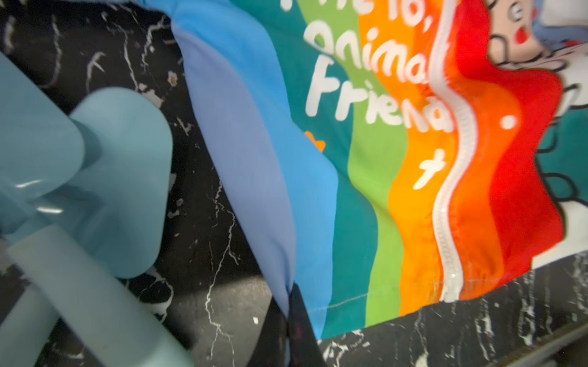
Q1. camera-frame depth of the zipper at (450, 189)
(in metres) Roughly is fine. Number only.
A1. 0.16

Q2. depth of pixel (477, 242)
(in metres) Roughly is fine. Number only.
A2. 0.17

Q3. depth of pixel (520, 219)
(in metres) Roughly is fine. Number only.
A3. 0.16

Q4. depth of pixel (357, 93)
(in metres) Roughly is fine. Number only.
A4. 0.14

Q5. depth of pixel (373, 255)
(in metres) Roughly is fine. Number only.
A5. 0.15

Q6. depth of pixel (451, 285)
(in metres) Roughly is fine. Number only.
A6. 0.17

